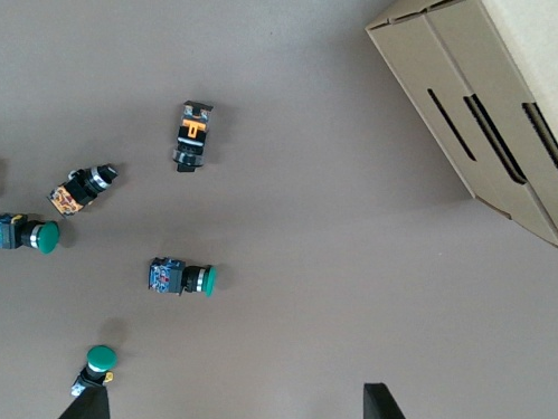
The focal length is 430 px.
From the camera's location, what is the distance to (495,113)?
1.039 feet

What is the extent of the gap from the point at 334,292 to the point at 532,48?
0.38 metres

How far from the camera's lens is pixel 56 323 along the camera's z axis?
560 mm

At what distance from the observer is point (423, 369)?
61.3 centimetres

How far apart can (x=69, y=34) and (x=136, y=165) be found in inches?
5.99

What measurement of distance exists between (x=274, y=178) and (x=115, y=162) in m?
0.19

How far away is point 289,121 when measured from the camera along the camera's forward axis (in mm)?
497

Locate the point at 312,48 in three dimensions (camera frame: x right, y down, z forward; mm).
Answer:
(36, -172, 475)

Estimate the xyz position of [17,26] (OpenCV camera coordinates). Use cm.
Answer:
(-27.4, -19.2, 45.2)

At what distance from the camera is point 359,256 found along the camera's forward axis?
0.55 meters

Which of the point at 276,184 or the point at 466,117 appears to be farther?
the point at 276,184

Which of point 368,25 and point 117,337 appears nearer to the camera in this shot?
point 368,25

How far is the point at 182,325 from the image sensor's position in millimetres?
571

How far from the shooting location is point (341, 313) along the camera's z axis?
0.58 m

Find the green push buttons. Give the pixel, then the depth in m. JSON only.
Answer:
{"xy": [182, 278], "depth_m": 0.525}

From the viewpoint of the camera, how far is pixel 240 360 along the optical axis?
59.3 cm

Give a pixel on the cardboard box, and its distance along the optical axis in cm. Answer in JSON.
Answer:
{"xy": [531, 98], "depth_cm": 25.8}

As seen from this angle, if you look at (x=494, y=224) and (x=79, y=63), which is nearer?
(x=79, y=63)

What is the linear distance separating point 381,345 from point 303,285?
148mm
